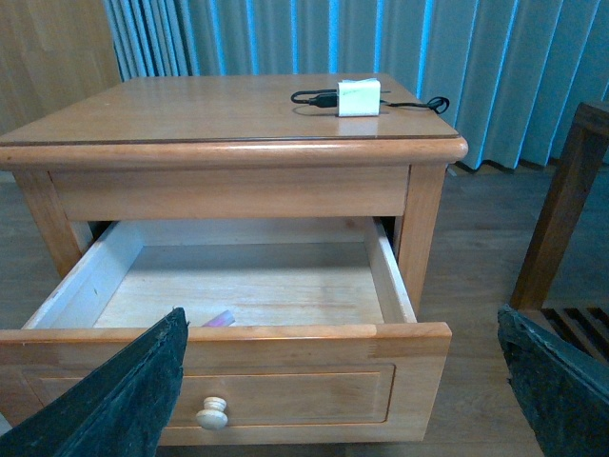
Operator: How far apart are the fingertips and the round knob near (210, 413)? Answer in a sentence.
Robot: That's about 24.2 centimetres.
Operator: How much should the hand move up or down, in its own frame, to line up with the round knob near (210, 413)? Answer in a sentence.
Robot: Move the gripper 20.0 centimetres down.
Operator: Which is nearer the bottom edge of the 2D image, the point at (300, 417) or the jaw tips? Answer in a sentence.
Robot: The point at (300, 417) is nearer the bottom of the 2D image than the jaw tips.
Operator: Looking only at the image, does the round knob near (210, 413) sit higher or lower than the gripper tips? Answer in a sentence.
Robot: In the image, the round knob near (210, 413) appears lower than the gripper tips.
